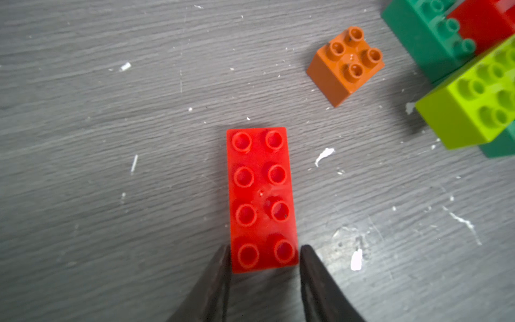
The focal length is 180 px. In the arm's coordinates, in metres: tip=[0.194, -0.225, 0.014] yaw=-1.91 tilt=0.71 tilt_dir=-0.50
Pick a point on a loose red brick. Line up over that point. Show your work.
Loose red brick: pixel (260, 195)
Going straight down, the gripper lands at: (262, 256)
Gap right in the picture: about -0.003 m
Gap up in the picture: about 0.030 m
Picture right, in the arm's axes = (cos(yaw), sin(yaw)) = (cos(-1.91), sin(-1.91)) = (-0.333, -0.943)
Picture up, in the arm's axes = (-sin(yaw), cos(yaw)) = (0.943, -0.333)
Move = gap right * picture right + gap up * picture up = -0.003 * (-0.333, -0.943) + 0.030 * (0.943, -0.333) = (0.029, -0.007) m
Goal = tip + move = (0.194, -0.225) + (0.029, -0.007) = (0.223, -0.232) m
Length of the move = sqrt(0.029^2 + (-0.007)^2) = 0.030 m
Already lined up (within 0.02 m)? 0.030 >= 0.02, so no
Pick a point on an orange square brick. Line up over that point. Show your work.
Orange square brick: pixel (345, 63)
Going straight down, the gripper lands at: (262, 256)
Gap right in the picture: about 0.047 m
Gap up in the picture: about 0.100 m
Picture right, in the arm's axes = (cos(yaw), sin(yaw)) = (cos(-1.91), sin(-1.91)) = (-0.333, -0.943)
Picture up, in the arm's axes = (-sin(yaw), cos(yaw)) = (0.943, -0.333)
Move = gap right * picture right + gap up * picture up = 0.047 * (-0.333, -0.943) + 0.100 * (0.943, -0.333) = (0.079, -0.078) m
Goal = tip + move = (0.194, -0.225) + (0.079, -0.078) = (0.273, -0.303) m
Length of the move = sqrt(0.079^2 + (-0.078)^2) = 0.111 m
Already lined up (within 0.02 m)? 0.111 >= 0.02, so no
